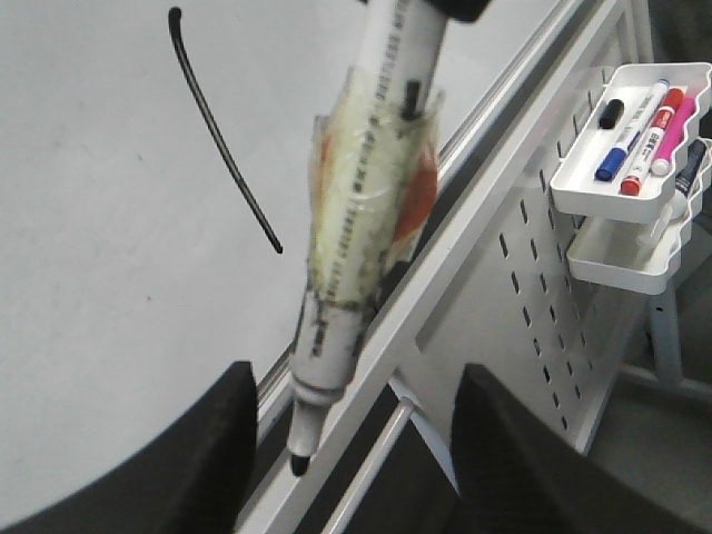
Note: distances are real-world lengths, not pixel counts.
The distance separating the spot at pixel (284, 415) and the spot at pixel (522, 211) is roughly 10.5 inches.
From the viewpoint of this photo, the spot at pixel (522, 211) is 17.2 inches away.
The camera's distance to the spot at pixel (651, 372) comes out to 35.0 inches.
Looking through the camera, the spot at pixel (284, 415) is about 10.1 inches away.
The direct distance between the spot at pixel (115, 215) and the spot at pixel (80, 493) works out to 5.3 inches.
The Euclidean distance from the spot at pixel (275, 247) to the spot at pixel (651, 372) measures 33.3 inches.
Relative to the camera, the spot at pixel (115, 215) sits at a depth of 7.3 inches.
